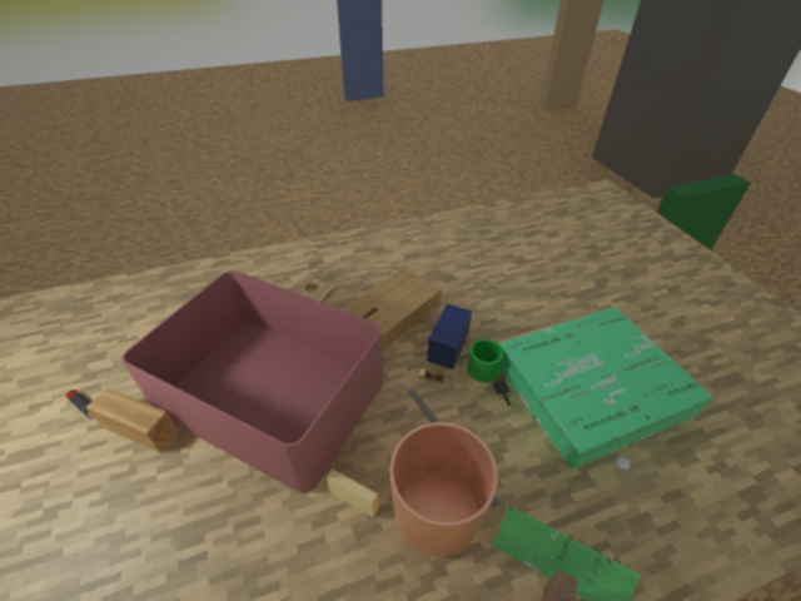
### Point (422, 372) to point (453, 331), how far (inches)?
3.5

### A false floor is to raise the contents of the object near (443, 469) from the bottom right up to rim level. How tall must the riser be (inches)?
4.5

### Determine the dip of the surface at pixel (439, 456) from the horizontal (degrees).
87

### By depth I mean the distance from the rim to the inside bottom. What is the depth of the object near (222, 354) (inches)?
5.0

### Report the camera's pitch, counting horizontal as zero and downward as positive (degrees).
43

